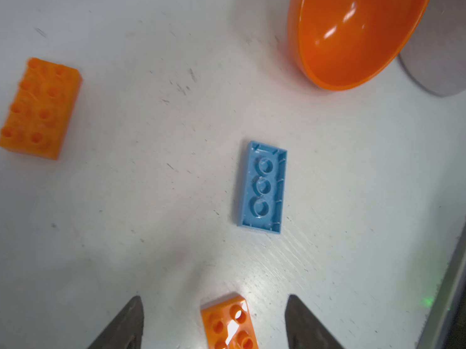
How far would I have to move to get from the orange bowl seen at 353,21 to the orange brick seen at 34,129 in a straight line?
A. 270 millimetres
B. 175 millimetres
C. 415 millimetres
A. 270 millimetres
Please, the length of the orange brick seen at 34,129?
A. 283 millimetres
B. 133 millimetres
C. 62 millimetres
D. 604 millimetres
C. 62 millimetres
In this picture, how far from the camera is the orange brick seen at 34,129?
A. 81 millimetres
B. 137 millimetres
B. 137 millimetres
